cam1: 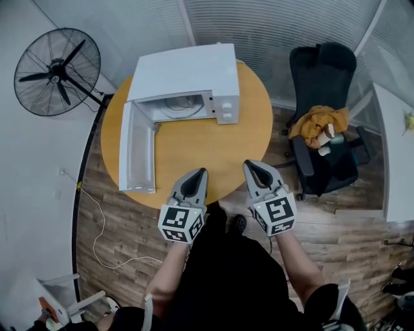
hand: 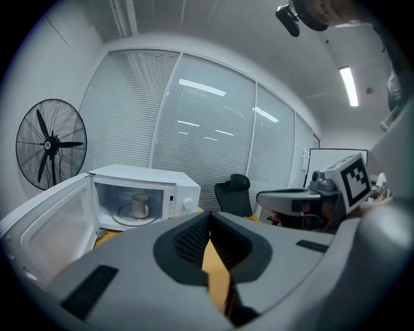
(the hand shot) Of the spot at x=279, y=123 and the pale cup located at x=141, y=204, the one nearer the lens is the pale cup located at x=141, y=204.
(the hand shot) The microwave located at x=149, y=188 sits 13.1 inches from the camera.
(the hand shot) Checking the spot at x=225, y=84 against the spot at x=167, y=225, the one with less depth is the spot at x=167, y=225.
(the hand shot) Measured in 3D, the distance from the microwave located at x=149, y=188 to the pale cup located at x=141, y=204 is 4.5 inches.
